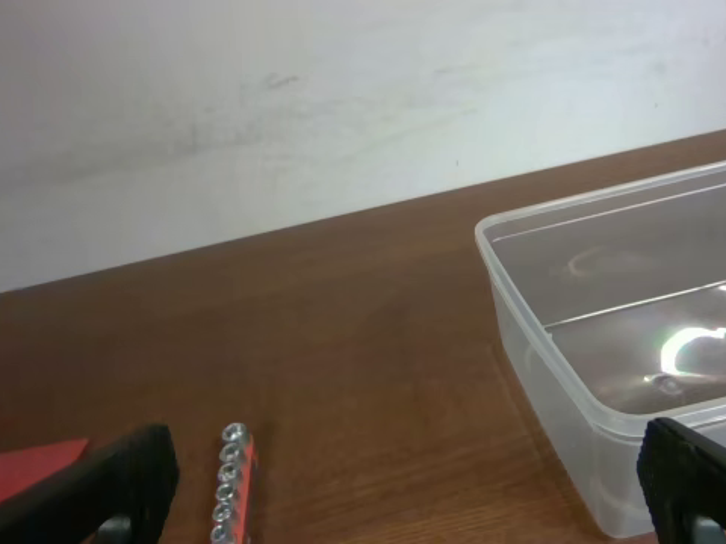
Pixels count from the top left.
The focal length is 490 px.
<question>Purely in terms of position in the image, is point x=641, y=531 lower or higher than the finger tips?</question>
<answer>Lower</answer>
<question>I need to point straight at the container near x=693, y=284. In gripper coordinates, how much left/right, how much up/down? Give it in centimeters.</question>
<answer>Right: 21.6 centimetres / down: 10.1 centimetres</answer>
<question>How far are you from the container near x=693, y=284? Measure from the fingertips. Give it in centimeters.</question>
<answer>Approximately 35.5 centimetres</answer>
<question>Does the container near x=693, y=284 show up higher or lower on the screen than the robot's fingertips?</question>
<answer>Higher</answer>
